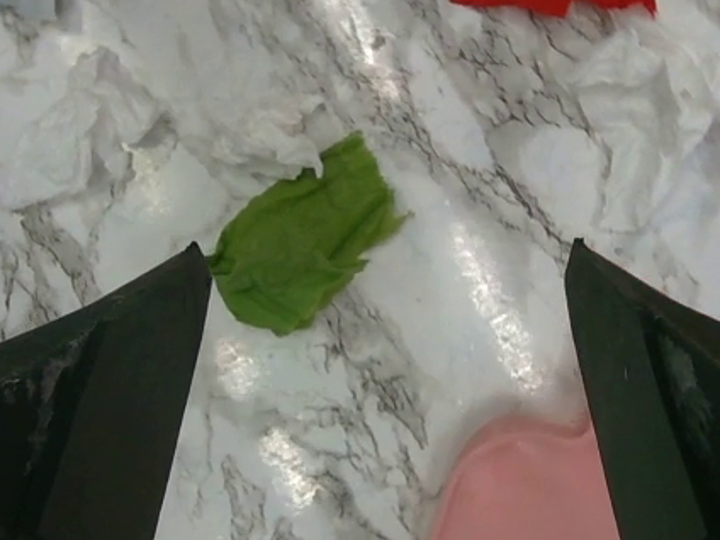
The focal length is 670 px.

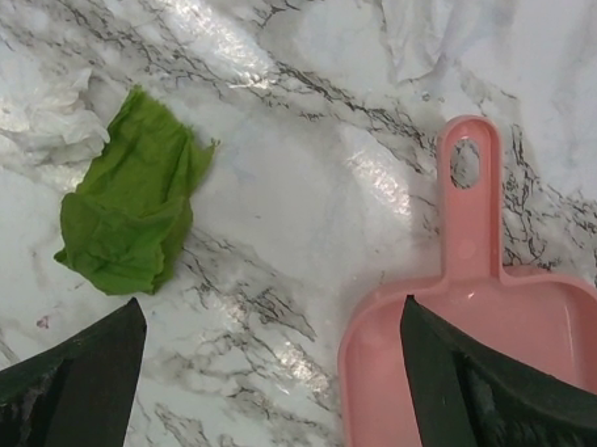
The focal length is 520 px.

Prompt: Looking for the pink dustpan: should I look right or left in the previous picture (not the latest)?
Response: Right

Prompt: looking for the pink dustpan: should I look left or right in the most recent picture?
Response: Right

